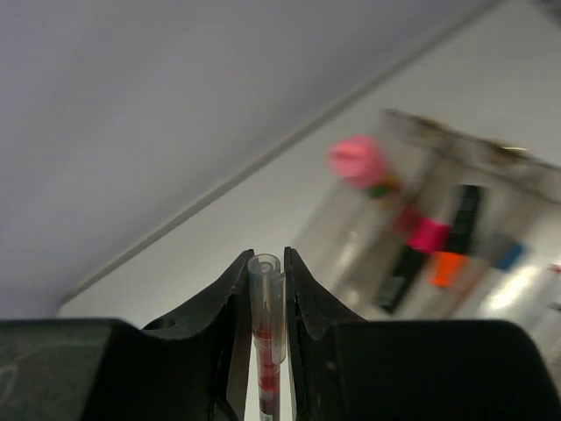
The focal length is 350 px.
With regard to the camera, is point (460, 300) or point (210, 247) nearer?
point (460, 300)

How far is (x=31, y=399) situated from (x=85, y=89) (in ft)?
1.705

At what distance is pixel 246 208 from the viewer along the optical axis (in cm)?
57.9

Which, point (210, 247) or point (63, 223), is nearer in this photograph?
point (210, 247)

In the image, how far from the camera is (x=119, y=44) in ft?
1.346

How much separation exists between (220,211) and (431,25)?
1.398 ft

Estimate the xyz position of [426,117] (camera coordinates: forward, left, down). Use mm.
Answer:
(424, -178, -117)

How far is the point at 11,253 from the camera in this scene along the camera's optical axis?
0.763 m

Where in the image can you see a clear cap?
(267, 303)

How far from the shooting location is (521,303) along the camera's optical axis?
0.292 meters

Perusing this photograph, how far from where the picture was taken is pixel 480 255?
0.325m

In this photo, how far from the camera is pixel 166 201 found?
0.676 metres

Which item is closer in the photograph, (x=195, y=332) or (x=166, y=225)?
(x=195, y=332)

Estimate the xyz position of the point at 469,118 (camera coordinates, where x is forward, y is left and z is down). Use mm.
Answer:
(389, -212, -107)

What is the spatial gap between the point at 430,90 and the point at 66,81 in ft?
1.534

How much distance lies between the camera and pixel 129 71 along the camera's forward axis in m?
0.441

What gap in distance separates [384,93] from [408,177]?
0.153 metres

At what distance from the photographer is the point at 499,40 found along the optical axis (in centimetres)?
40.2
